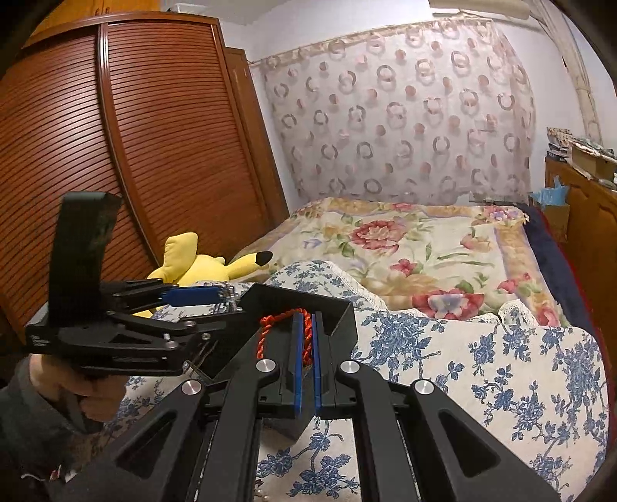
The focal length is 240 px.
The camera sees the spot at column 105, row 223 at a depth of 12 cm.
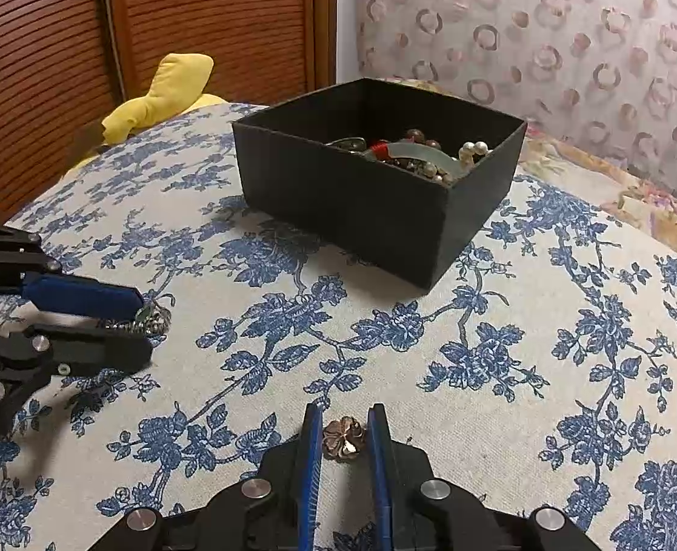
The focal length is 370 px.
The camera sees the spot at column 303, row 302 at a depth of 17 cm.
